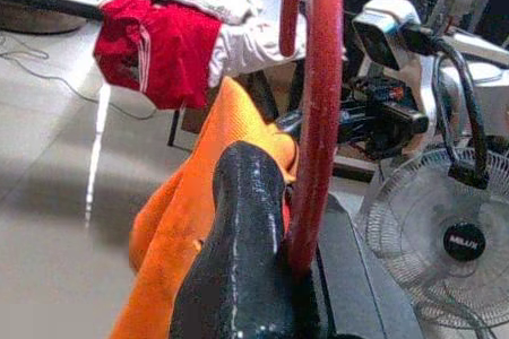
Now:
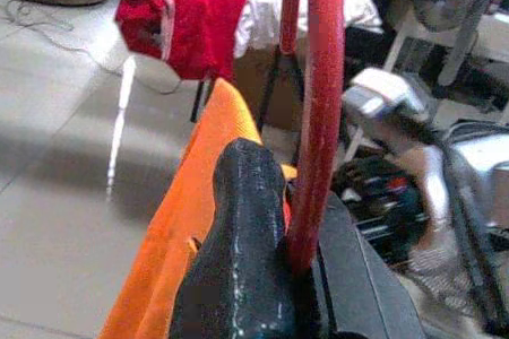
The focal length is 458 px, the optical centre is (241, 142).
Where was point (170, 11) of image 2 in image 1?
[146, 46]
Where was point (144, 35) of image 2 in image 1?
[122, 69]
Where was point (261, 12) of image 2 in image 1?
[233, 44]
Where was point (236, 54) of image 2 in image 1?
[211, 84]
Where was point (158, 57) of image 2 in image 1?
[136, 89]
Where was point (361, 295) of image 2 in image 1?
on the gripper
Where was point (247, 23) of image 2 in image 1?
[220, 54]
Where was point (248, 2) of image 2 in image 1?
[220, 35]
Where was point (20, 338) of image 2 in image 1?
out of view
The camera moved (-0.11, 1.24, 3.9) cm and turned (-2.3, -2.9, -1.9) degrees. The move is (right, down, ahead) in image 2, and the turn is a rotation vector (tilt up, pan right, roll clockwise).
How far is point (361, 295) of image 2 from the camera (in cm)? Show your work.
Match in image 1: it moves with the camera, so can't triangulate
Depth: about 6.3 cm
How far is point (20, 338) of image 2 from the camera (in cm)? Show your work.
Match in image 1: out of view, so can't triangulate
Depth: about 87.4 cm
